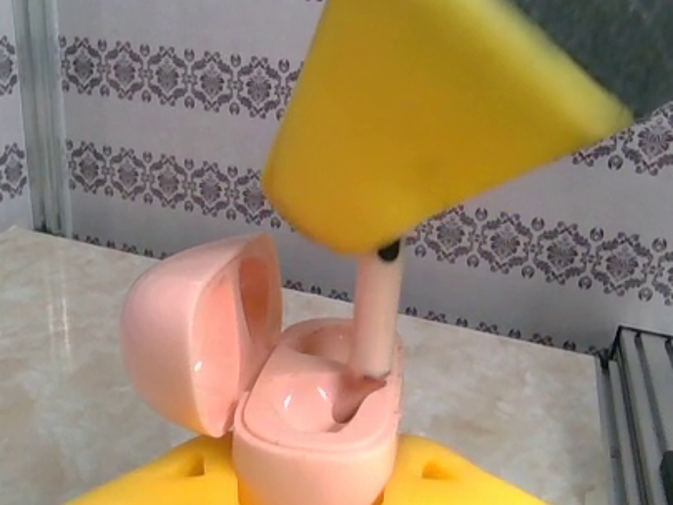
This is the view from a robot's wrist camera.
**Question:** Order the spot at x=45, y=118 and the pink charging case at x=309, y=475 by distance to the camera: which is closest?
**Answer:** pink charging case at x=309, y=475

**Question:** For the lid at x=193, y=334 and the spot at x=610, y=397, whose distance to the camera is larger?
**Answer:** spot at x=610, y=397

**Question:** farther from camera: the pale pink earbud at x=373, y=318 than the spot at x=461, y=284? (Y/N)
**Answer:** N

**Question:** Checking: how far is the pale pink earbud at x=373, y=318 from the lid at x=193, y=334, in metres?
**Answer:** 0.024

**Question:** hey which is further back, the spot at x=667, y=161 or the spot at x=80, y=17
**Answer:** spot at x=80, y=17

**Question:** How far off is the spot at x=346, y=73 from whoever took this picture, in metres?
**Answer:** 0.071

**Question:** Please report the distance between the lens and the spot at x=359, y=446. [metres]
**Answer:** 0.080

